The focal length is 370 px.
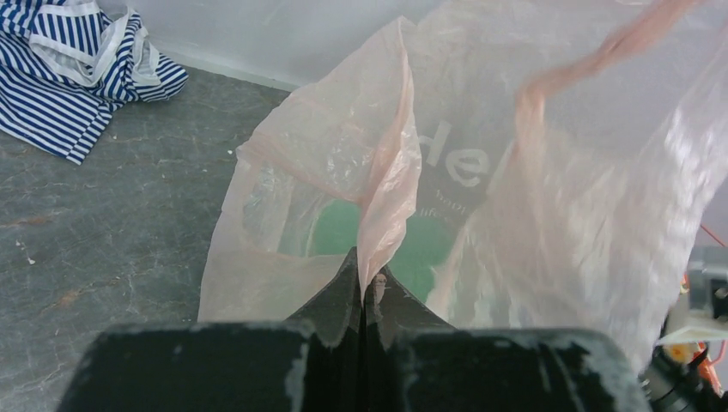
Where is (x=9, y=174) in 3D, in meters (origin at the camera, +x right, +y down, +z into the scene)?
(-0.423, -0.038, 0.431)

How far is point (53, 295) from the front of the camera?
419mm

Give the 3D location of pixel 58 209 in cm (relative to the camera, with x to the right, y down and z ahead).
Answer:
(-37.9, 0.2, 44.8)

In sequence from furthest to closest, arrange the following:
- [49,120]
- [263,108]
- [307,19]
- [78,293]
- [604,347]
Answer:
[263,108], [307,19], [49,120], [78,293], [604,347]

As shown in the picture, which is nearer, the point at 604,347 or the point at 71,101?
the point at 604,347

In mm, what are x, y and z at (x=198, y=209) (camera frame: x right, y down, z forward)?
(-253, 3, 547)

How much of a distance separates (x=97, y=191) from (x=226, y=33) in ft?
1.043

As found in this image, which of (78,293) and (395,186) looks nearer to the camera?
(395,186)

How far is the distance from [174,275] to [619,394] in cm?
55.4

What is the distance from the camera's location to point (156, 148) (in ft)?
1.769

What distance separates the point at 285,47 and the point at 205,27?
132 millimetres

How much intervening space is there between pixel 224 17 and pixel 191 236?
1.127 feet

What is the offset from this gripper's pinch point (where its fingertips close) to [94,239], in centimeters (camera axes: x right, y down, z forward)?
(-34.2, 2.2, 31.0)

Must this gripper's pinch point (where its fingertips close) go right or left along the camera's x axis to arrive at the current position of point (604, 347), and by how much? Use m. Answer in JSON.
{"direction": "right", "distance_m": 0.022}

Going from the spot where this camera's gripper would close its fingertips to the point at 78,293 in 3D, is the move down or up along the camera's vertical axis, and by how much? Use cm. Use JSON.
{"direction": "down", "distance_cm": 8.3}

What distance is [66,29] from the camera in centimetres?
46.5

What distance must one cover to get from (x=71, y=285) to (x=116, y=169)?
0.519ft

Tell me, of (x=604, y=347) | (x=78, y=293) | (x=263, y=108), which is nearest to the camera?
(x=604, y=347)

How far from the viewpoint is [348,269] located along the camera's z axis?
0.115 metres

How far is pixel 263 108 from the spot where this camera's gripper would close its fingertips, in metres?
0.593

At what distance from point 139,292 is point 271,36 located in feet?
1.471

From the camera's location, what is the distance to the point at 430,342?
1.28 inches

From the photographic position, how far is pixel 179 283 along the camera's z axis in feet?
1.641

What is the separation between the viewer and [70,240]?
444 mm

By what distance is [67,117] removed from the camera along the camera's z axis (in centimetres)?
47.2

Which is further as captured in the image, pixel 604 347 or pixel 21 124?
pixel 21 124

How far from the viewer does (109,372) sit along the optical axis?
0.031m
